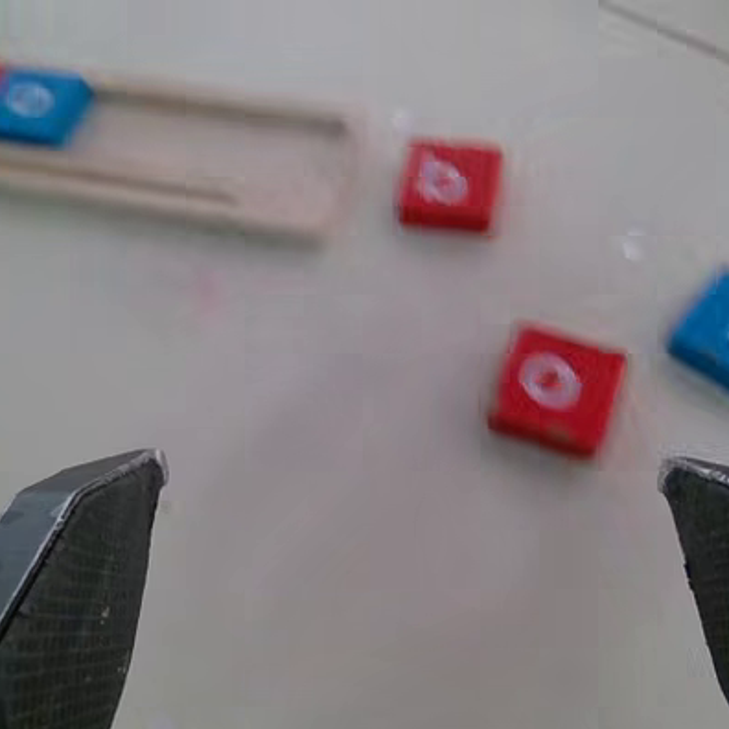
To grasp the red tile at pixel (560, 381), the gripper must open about 29 millimeters.
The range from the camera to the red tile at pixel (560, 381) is 189 millimeters.
